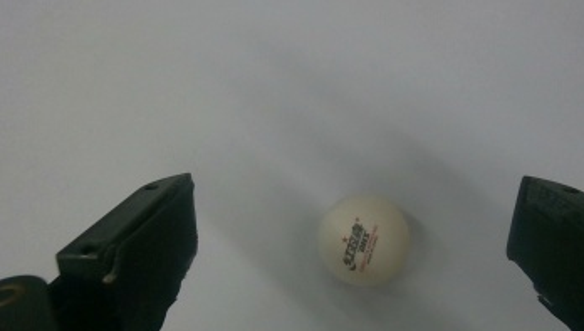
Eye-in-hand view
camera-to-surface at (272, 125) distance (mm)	207
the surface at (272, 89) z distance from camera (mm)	215
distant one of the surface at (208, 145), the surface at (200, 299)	surface at (208, 145)
